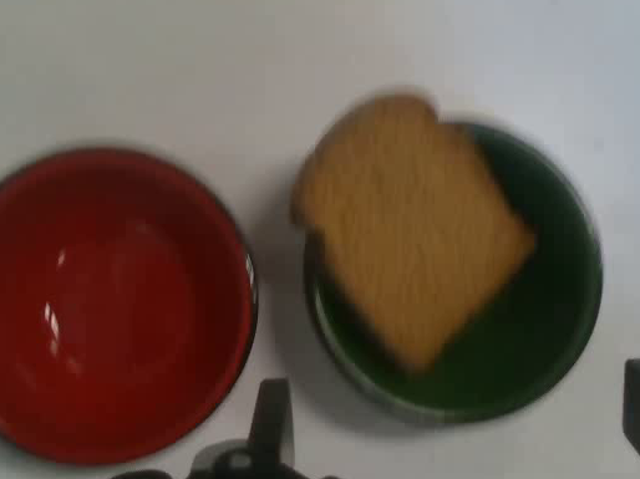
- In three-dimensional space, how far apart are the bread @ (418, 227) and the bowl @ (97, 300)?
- 18.2 centimeters
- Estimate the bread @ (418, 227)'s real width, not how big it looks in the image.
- 9.9 centimeters
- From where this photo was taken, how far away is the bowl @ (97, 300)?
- 41.8 centimeters
